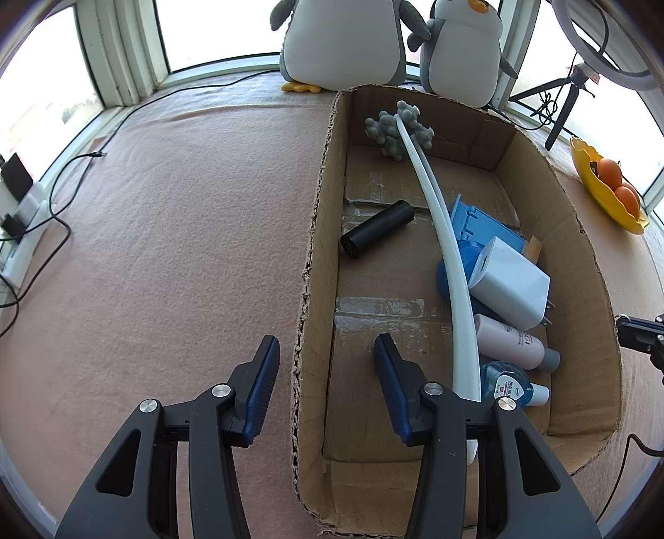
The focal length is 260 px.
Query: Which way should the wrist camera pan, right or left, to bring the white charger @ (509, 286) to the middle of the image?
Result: Right
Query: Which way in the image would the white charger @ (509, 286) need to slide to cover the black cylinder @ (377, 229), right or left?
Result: Left
